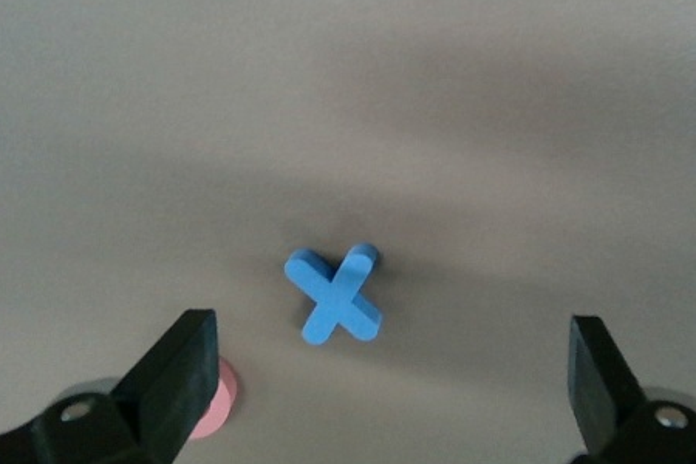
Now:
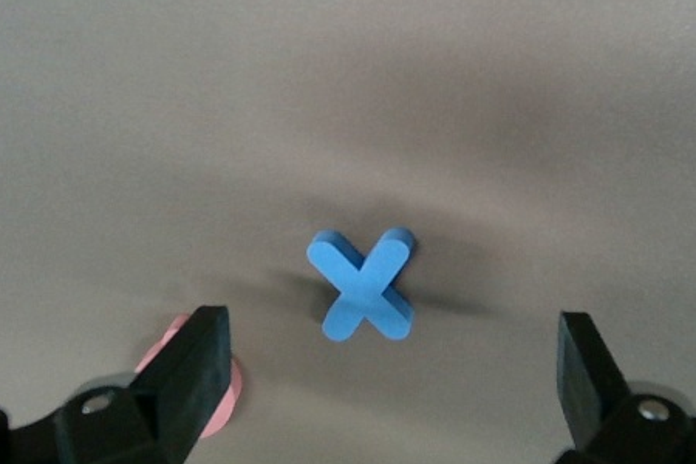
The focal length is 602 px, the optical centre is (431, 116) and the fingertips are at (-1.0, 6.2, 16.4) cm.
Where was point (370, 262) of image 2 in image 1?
[339, 274]
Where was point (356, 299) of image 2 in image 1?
[330, 307]
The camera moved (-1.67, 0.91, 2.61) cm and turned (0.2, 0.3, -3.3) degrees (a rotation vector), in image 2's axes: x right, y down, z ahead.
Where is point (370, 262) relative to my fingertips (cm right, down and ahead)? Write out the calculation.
In image 1: (339, 274)
Lens distortion: small
Corrected for the turn = (339, 274) rotated by (-0.2, -0.3, 3.3) degrees = (327, 271)
Shift in x = 327 − 370 = -43 px
Pixels from centre = 327 − 431 = -104 px
Depth = (focal length × move right − pixels from centre × move ahead) / shift = (602 × (-1.67) − (-104) × 2.61) / (-43) = (-1005.34 − (-271.44)) / (-43) = -733.9 / (-43) = 17.1 cm
Right of the camera = (x − centre x) × depth / focal length = (370 − 431) × 17.1 / 602 = -1.7 cm
Down from the camera = (y − centre y) × depth / focal length = (262 − 116) × 17.1 / 602 = 4.1 cm
Offset = (right, down, depth) − fingertips = (-1.7, 4.1, 17.1) − (-1.0, 6.2, 16.4) = (-0.7, -2.1, 0.7) cm
Would closing now pinch that exact spot? no
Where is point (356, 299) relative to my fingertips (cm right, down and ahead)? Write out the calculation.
In image 1: (330, 307)
Lens distortion: small
Corrected for the turn = (330, 307) rotated by (-0.2, -0.3, 3.3) degrees = (316, 303)
Shift in x = 316 − 356 = -40 px
Pixels from centre = 316 − 431 = -115 px
Depth = (focal length × move right − pixels from centre × move ahead) / shift = (602 × (-1.67) − (-115) × 2.61) / (-40) = (-1005.34 − (-300.15)) / (-40) = -705.19 / (-40) = 17.6 cm
Right of the camera = (x − centre x) × depth / focal length = (356 − 431) × 17.6 / 602 = -2.2 cm
Down from the camera = (y − centre y) × depth / focal length = (299 − 116) × 17.6 / 602 = 5.4 cm
Offset = (right, down, depth) − fingertips = (-2.2, 5.4, 17.6) − (-1.0, 6.2, 16.4) = (-1.2, -0.8, 1.2) cm
Would closing now pinch that exact spot? maybe
